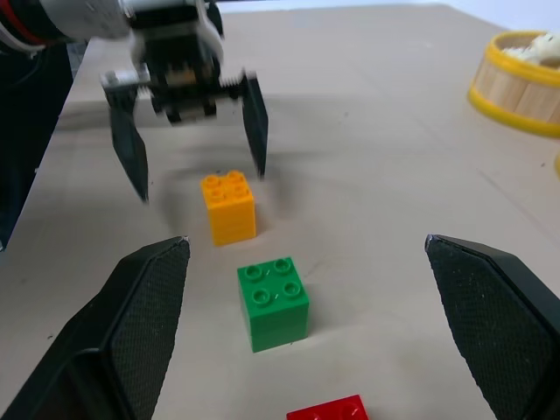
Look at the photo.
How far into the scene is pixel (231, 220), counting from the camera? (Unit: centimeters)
Approx. 22.8 centimeters.
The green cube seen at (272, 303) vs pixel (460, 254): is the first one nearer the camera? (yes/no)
No.
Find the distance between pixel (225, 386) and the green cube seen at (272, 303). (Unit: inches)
Approx. 1.8 inches.
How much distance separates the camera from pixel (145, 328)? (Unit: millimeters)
Approx. 69 millimeters.
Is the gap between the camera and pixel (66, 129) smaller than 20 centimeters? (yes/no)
No.
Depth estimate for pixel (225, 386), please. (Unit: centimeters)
Approx. 16.7 centimeters.
